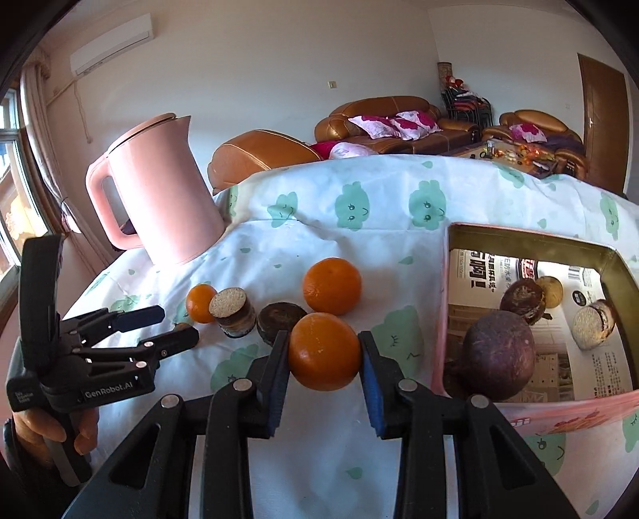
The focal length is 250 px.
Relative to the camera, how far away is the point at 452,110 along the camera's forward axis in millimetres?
2799

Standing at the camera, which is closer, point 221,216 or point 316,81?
point 221,216

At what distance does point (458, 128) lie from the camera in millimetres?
2456

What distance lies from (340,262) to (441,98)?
4.602 meters

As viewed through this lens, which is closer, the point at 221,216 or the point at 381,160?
the point at 381,160

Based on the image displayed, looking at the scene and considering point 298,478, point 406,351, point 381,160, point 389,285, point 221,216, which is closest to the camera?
point 298,478

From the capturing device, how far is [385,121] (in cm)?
203.5

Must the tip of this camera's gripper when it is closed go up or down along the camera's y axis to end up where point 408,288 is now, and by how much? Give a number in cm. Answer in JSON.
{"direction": "up", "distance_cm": 2.6}

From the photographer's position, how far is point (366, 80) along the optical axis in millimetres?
2307

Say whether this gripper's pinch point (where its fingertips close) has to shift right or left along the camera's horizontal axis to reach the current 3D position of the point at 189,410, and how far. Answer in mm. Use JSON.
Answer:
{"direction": "left", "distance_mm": 45}

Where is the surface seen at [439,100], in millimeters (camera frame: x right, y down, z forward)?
(1986, -2950, 3017)

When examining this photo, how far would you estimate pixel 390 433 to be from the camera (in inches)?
2.39

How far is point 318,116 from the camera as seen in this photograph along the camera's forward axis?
89.60 inches

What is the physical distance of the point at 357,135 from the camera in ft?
6.849

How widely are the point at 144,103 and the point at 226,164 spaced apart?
120.9cm

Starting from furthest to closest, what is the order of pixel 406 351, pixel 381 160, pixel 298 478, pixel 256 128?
pixel 256 128 → pixel 381 160 → pixel 406 351 → pixel 298 478

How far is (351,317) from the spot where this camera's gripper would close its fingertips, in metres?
0.063

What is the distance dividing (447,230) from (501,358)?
0.110m

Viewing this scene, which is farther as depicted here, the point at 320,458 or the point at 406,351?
the point at 406,351

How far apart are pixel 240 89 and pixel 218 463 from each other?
2.542 meters

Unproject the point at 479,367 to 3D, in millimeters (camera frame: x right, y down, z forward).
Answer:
(79, 46, 98)

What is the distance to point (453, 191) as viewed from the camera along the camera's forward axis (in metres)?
0.238

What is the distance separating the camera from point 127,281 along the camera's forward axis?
0.303 meters

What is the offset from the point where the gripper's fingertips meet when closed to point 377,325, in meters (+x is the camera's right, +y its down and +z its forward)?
(0.040, 0.001, 0.047)

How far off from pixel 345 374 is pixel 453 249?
16.0 cm

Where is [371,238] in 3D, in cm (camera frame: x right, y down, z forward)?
(5.4, -4.0, 26.1)

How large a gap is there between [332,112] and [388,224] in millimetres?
2705
